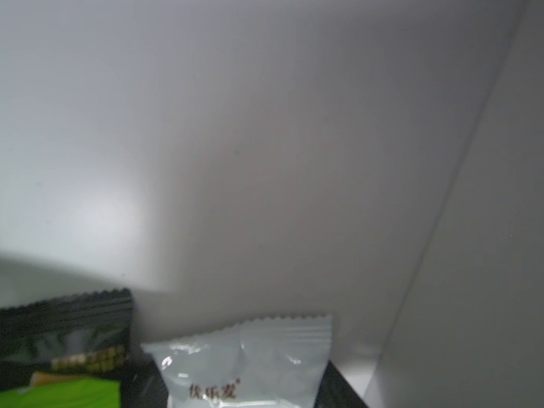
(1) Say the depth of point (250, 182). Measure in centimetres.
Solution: Somewhere near 6 cm.
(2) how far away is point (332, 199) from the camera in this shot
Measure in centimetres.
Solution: Its depth is about 7 cm.
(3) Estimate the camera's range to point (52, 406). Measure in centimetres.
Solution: I'd estimate 6 cm.
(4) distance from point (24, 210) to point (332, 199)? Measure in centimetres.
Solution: About 7 cm apart.
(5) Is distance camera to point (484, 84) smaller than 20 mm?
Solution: nope
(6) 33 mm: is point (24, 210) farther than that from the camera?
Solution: yep
